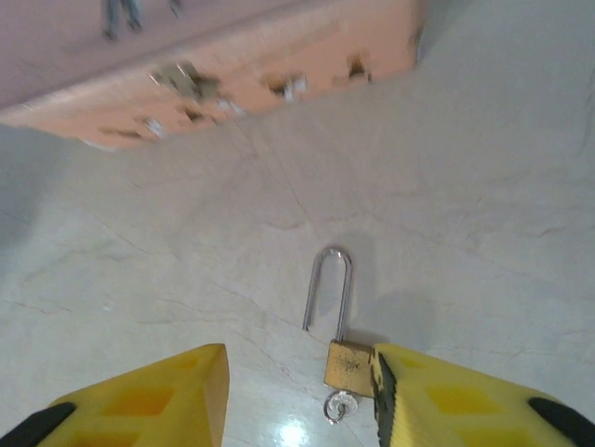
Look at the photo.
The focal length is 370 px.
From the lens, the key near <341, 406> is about 9 inches away.
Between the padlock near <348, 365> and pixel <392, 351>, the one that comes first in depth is pixel <392, 351>.
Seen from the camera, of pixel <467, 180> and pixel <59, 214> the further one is pixel <59, 214>.
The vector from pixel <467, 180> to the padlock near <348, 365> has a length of 5 inches.
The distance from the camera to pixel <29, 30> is 8 inches.
